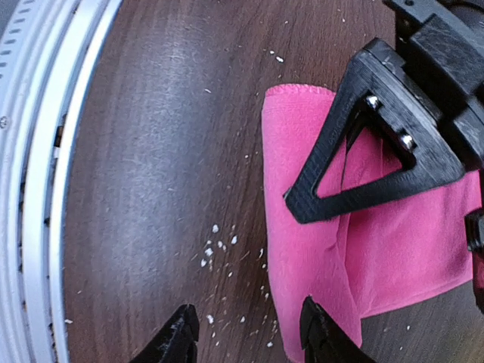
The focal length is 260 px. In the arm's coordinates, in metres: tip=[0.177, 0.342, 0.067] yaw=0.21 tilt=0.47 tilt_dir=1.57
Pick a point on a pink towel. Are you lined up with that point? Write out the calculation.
Pink towel: at (382, 259)
Where the gripper would land: (239, 273)
Error right in the image: about 0.090 m
Error up in the image: about 0.005 m
Image right, in the arm's axes = (cos(yaw), sin(yaw)) = (cos(0.21), sin(0.21)) = (0.978, 0.208)
Image up, in the arm's axes = (-sin(yaw), cos(yaw)) = (-0.208, 0.978)
Move = error right * image right + error up * image up = 0.090 * (0.978, 0.208) + 0.005 * (-0.208, 0.978) = (0.087, 0.024) m
Goal = tip + move = (0.177, 0.342) + (0.087, 0.024) = (0.264, 0.366) m
Length of the move = sqrt(0.087^2 + 0.024^2) = 0.090 m
Lined up (within 0.02 m)? 0.090 >= 0.02, so no
